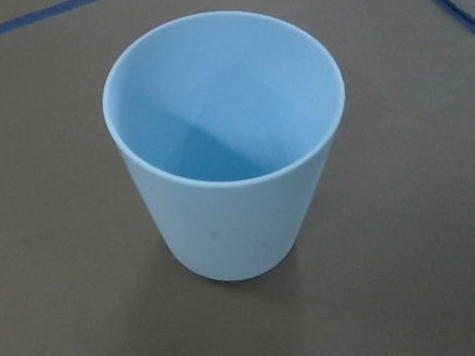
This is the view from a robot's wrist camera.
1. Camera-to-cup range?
229 millimetres
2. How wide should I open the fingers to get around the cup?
77 millimetres
